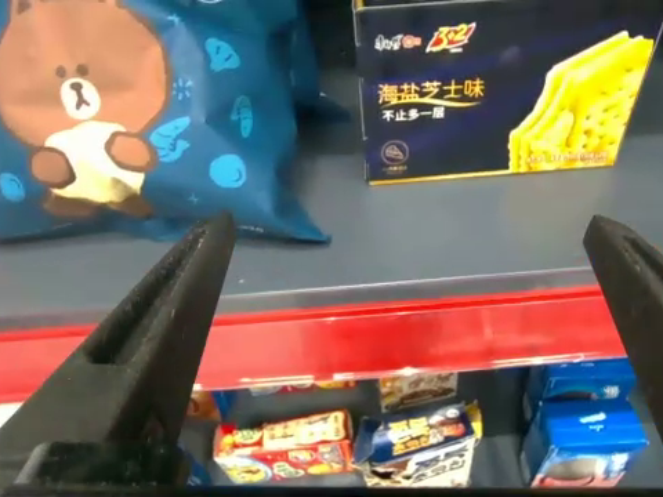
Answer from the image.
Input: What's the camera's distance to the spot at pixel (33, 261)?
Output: 29.1 cm
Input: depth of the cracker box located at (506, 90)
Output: 25.1 cm
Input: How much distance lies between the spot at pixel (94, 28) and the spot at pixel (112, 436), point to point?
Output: 21.7 cm
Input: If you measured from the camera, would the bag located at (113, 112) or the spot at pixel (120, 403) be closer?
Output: the spot at pixel (120, 403)
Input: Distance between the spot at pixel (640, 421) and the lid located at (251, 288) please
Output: lid not found
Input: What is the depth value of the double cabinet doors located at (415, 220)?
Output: not in this picture
